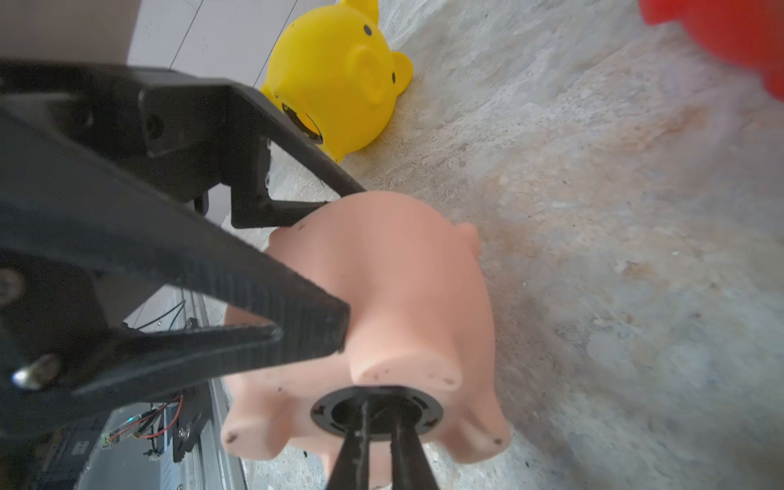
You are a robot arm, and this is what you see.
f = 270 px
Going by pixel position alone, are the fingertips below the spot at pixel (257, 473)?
Nope.
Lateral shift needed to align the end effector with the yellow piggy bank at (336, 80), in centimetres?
I'd say 3.6 centimetres left.
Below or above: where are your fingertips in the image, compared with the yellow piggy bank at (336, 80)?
In the image, the fingertips are below the yellow piggy bank at (336, 80).
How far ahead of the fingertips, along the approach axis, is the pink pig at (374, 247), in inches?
I'd say 0.6 inches.
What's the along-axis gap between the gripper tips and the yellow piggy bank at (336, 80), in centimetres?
I'd say 18.5 centimetres.
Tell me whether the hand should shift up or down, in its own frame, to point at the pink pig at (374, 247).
It's up.
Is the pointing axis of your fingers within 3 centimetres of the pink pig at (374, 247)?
Nope.
